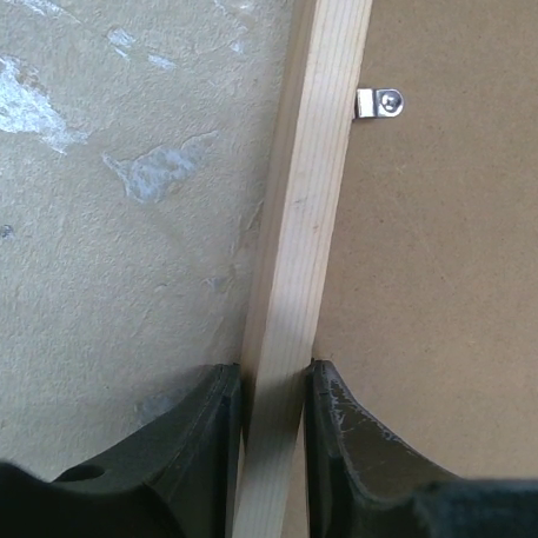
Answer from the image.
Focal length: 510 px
side shift to align with the small metal clip: right 3.0 centimetres
the small metal clip depth along approach from the fingertips: 5.7 centimetres
